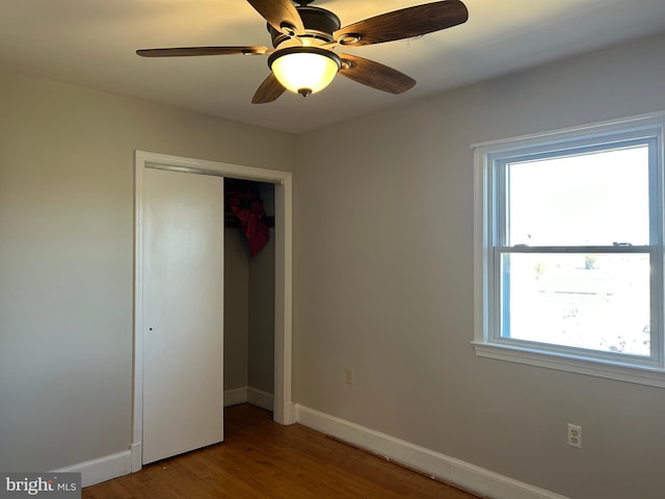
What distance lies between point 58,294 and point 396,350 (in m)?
2.24

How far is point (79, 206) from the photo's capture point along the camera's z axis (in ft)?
10.0

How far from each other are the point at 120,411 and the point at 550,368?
2.72 meters

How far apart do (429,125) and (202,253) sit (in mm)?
1919

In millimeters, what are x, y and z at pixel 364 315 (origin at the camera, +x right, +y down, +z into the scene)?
(241, 502, 3672)

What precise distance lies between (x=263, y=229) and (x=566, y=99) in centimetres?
279

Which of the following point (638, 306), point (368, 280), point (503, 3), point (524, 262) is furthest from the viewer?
point (368, 280)

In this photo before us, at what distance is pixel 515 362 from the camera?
111 inches

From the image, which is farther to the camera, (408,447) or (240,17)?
(408,447)

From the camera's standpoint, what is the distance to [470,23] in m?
2.22

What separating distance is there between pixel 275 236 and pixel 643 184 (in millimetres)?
2777

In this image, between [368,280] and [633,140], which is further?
[368,280]

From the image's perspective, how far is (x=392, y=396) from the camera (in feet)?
11.4

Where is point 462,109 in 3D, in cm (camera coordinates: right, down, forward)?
(83, -89, 309)

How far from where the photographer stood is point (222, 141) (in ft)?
12.3

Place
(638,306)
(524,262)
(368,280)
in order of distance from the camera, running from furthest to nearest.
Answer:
(368,280), (524,262), (638,306)

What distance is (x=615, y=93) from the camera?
8.07ft

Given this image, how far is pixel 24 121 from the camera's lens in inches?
113

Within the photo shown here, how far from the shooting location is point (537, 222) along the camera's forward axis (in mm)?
2846

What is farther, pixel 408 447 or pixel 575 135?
pixel 408 447

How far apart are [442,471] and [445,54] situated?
253 centimetres

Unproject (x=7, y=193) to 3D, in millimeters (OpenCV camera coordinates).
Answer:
(-1891, -324, 2809)

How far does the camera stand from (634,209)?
2.47m
